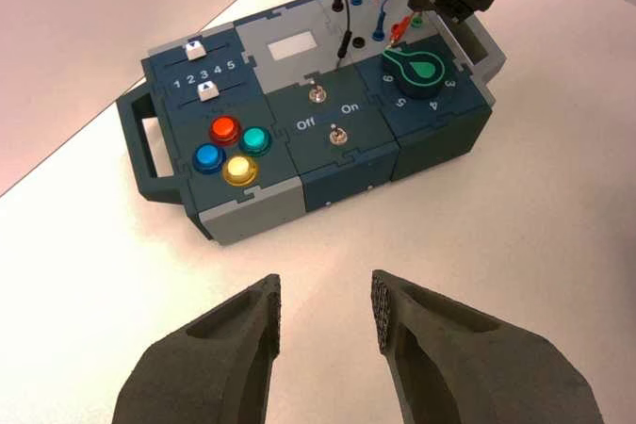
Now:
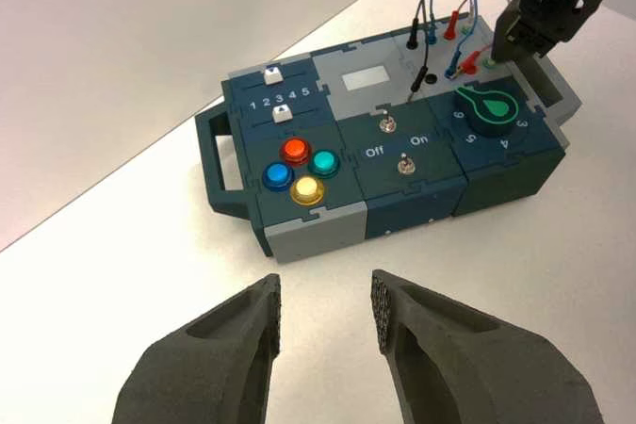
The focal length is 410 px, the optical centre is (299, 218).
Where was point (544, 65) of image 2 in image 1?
[469, 22]
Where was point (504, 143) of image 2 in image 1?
[433, 105]
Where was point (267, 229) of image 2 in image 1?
[201, 214]
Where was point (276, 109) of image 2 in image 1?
[201, 87]
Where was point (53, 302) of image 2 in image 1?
out of view
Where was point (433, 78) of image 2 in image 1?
[361, 42]
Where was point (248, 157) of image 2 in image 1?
[176, 140]
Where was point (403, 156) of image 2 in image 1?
[333, 127]
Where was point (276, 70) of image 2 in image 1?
[198, 44]
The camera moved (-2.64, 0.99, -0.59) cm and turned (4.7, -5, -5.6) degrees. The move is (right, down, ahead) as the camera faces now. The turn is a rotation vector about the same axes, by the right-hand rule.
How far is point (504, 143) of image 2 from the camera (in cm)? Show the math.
In image 1: (433, 105)
Lens distortion: small
Corrected for the turn = (433, 105) rotated by (-4.7, 5, 5.6) degrees = (480, 153)
Disparity in x = 480 - 504 = -24 px
Pixels from centre = 480 - 299 = 181 px
Depth = (focal length * move right - pixels from centre * move ahead) / disparity = (410 * (-2.64) - 181 * (-0.59)) / (-24) = (-1082.4 - (-106.79)) / (-24) = -975.61 / (-24) = 40.7 cm
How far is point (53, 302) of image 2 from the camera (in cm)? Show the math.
In image 1: out of view, so can't triangulate
Depth by eye: about 46.5 cm
